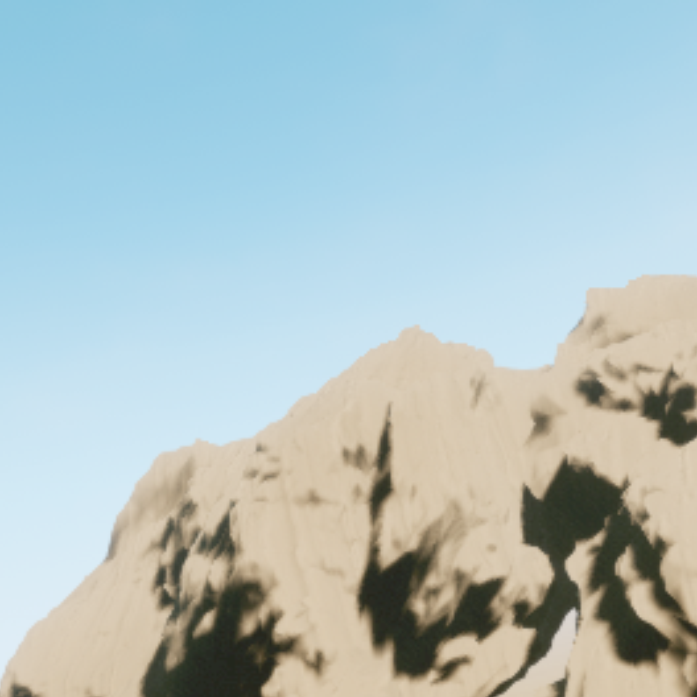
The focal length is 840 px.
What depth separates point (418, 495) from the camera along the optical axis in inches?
2055

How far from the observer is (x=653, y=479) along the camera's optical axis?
5421 centimetres

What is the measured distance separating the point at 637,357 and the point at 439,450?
2070 cm

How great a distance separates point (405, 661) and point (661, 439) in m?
22.5

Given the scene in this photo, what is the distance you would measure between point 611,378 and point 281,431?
27.7 m

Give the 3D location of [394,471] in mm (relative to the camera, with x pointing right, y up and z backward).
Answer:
(2409, -7331, -52197)

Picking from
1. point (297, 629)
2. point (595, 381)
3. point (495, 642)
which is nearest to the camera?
point (297, 629)

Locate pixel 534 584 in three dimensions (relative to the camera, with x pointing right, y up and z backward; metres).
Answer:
(12.20, -16.00, -60.66)

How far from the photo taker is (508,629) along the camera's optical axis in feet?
195

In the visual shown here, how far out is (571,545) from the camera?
6231 centimetres

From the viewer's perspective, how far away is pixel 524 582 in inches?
2339

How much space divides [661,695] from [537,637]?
16138 millimetres

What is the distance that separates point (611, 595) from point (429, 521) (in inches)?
475

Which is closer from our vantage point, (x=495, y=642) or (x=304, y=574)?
(x=304, y=574)

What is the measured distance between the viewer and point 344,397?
181 ft

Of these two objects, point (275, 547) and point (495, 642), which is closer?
point (275, 547)

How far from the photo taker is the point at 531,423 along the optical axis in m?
69.8

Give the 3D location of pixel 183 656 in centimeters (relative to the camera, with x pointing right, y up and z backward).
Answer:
(-1042, -1873, -5211)

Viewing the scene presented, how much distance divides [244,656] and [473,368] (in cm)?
2569

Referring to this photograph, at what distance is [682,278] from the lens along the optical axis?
3129 inches

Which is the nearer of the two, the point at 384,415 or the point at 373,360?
the point at 384,415

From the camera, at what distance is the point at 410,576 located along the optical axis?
175ft

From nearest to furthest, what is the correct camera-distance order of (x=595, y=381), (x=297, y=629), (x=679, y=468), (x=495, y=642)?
(x=297, y=629) → (x=679, y=468) → (x=495, y=642) → (x=595, y=381)
